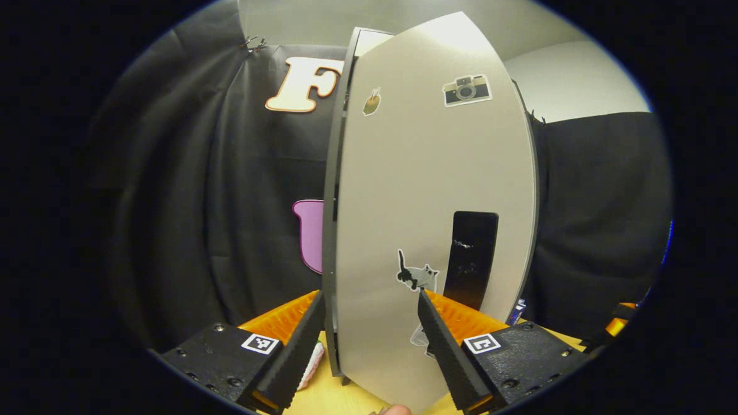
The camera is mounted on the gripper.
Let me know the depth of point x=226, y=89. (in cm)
44.2 cm.
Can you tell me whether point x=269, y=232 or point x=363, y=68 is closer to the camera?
Point x=363, y=68.
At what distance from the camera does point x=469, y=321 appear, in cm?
8.8 cm.
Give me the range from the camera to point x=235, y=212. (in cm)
52.3 cm.
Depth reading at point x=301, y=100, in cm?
55.1 cm.
